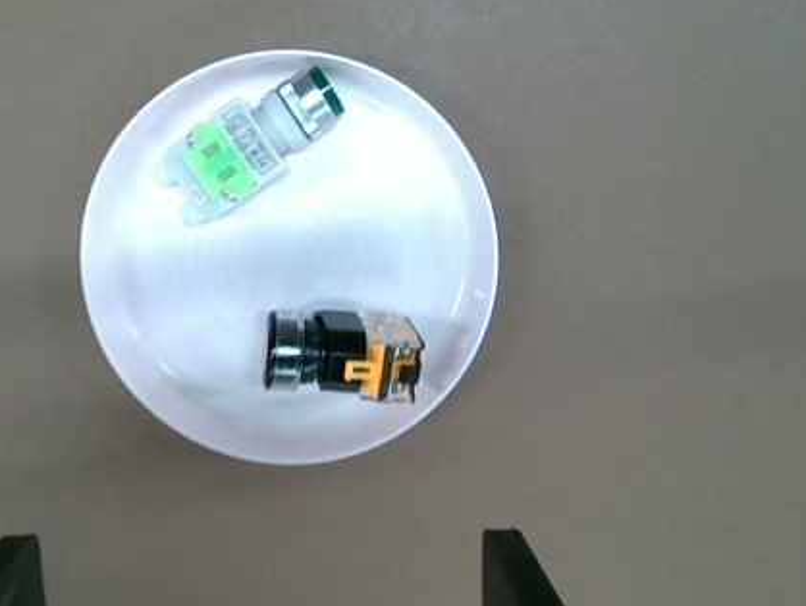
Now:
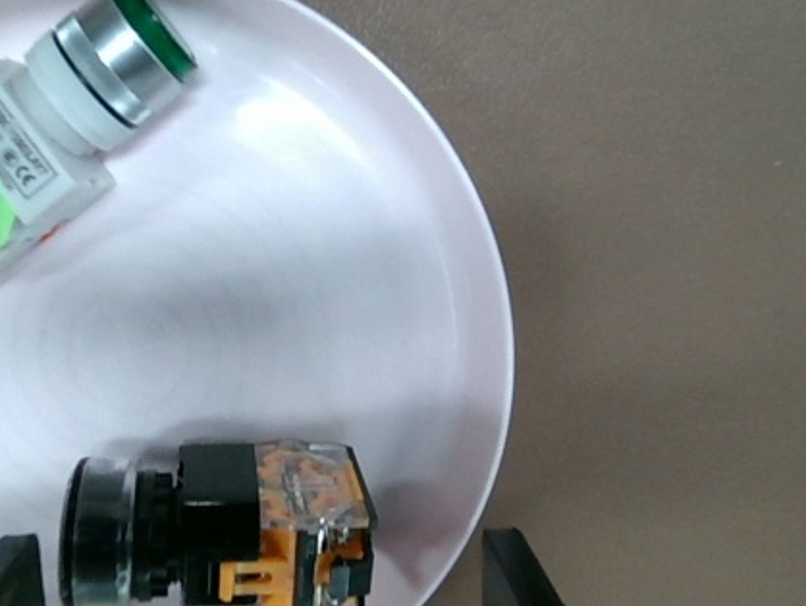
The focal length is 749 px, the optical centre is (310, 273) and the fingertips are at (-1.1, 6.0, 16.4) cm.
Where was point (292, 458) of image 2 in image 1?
[377, 319]
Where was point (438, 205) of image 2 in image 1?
[463, 191]
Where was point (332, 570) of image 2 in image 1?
[400, 370]
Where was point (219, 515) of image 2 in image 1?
[346, 338]
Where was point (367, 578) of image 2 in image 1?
[416, 375]
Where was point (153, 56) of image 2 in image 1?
[326, 104]
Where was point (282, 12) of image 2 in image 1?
[387, 85]
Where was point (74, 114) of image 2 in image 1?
[286, 132]
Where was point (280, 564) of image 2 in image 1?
[375, 363]
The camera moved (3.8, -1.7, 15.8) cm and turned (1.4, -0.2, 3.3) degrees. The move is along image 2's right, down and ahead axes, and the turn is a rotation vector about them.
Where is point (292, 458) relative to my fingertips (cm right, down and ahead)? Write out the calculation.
In image 1: (377, 319)
Lens distortion: small
Corrected for the turn = (377, 319) rotated by (-1.4, 0.2, -3.3) degrees = (383, 333)
Parallax in y = 333 - 458 = -125 px
Pixels from centre = 333 - 273 = 60 px
Depth = (focal length * move down - pixels from centre * move ahead) / parallax = (749 * (-1.7) - 60 * 15.8) / (-125) = (-1273.3 - 948) / (-125) = -2221.3 / (-125) = 17.8 cm
Right of the camera = (x - centre x) * depth / focal length = (292 - 310) * 17.8 / 749 = -0.4 cm
Down from the camera = (y - centre y) * depth / focal length = (458 - 273) * 17.8 / 749 = 4.4 cm
Offset = (right, down, depth) - fingertips = (-0.4, 4.4, 17.8) - (-1.1, 6.0, 16.4) = (0.7, -1.6, 1.4) cm
If I closed now, would that point be between the fingertips? no
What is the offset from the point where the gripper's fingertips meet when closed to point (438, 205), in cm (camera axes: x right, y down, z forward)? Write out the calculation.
In image 1: (463, 191)
Lens distortion: small, but the parallax is too slight for a reliable depth
Depth: about 17.3 cm
Right of the camera = (x - centre x) * depth / focal length = (438 - 310) * 17.3 / 749 = 3.0 cm
Down from the camera = (y - centre y) * depth / focal length = (205 - 273) * 17.3 / 749 = -1.6 cm
Offset = (right, down, depth) - fingertips = (3.0, -1.6, 17.3) - (-1.1, 6.0, 16.4) = (4.1, -7.6, 0.9) cm
If I closed now, would that point be between the fingertips? no
